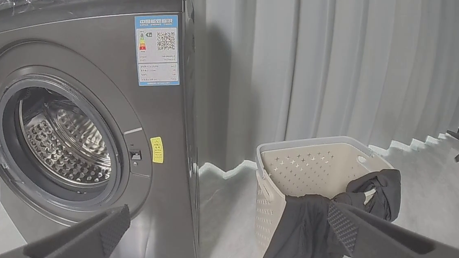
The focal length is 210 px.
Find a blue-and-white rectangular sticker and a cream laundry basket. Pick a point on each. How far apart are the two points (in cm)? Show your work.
Blue-and-white rectangular sticker: at (155, 30), depth ~ 30.7 cm
Cream laundry basket: at (310, 165), depth ~ 70.7 cm
Difference in the image plane ~ 53.5 cm
Depth difference = 70.7 - 30.7 = 40.0 cm
Straight-line distance = sqrt(difference in the image plane**2 + depth difference**2) = sqrt(53.5**2 + 40.0**2) = 66.8 cm
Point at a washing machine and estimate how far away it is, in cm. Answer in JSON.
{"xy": [71, 48], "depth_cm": 30.1}
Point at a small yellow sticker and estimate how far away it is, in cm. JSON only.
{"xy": [158, 154], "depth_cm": 37.6}
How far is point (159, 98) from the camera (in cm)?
34.4
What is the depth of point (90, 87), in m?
0.335
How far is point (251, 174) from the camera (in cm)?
104.8
